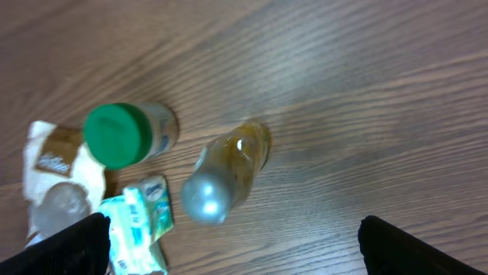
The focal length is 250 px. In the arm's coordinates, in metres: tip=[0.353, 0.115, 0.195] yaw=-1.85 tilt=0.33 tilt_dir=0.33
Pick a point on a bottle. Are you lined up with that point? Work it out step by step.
Bottle: at (216, 189)
Going straight down, the gripper lands at: (275, 138)
Error right in the image ≈ -0.022 m
Error up in the image ≈ -0.002 m
Image right, in the arm's axes = (cos(yaw), sin(yaw)) = (cos(-1.85), sin(-1.85)) = (-0.276, -0.961)
Image up, in the arm's axes = (-sin(yaw), cos(yaw)) = (0.961, -0.276)
Move = error right * image right + error up * image up = -0.022 * (-0.276, -0.961) + (-0.002) * (0.961, -0.276) = (0.004, 0.022) m
Goal = tip + move = (0.353, 0.115) + (0.004, 0.022) = (0.357, 0.137) m
Distance to move = sqrt(0.004^2 + 0.022^2) = 0.022 m
Lined up (within 0.02 m)? 0.022 >= 0.02, so no
